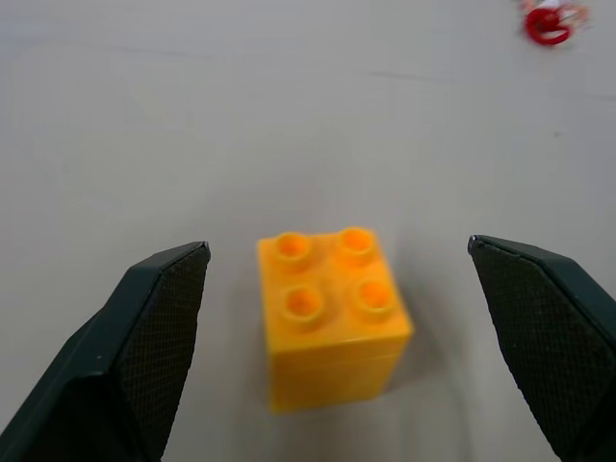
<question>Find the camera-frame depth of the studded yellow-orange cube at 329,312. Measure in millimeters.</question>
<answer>95 millimeters</answer>
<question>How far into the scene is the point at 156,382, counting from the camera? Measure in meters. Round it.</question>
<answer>0.07 meters</answer>
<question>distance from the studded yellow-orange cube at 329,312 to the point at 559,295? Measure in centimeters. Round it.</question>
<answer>5 centimeters</answer>
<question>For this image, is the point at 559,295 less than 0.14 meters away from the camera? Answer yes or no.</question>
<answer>Yes</answer>
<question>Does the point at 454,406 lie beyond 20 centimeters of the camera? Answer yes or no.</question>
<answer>No</answer>
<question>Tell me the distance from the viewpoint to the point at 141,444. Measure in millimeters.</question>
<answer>61 millimeters</answer>
